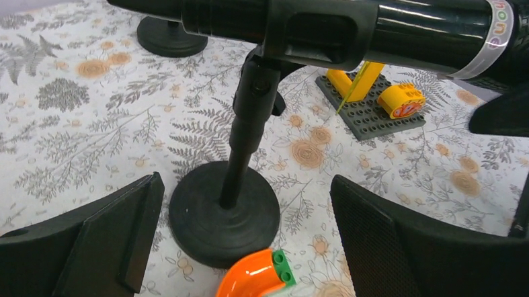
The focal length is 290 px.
With respect to the gripper tips, the lateral displacement of the black microphone is 3.5 centimetres right.
Measured sideways from the fingers, the position of the short black mic holder at [224, 215] is 2.1 centimetres left.
The approach depth from the fingertips to the black microphone is about 3.2 centimetres.
Moving straight along its axis, the tool tip reaches the level of the short black mic holder at [224, 215] after 4.3 centimetres.
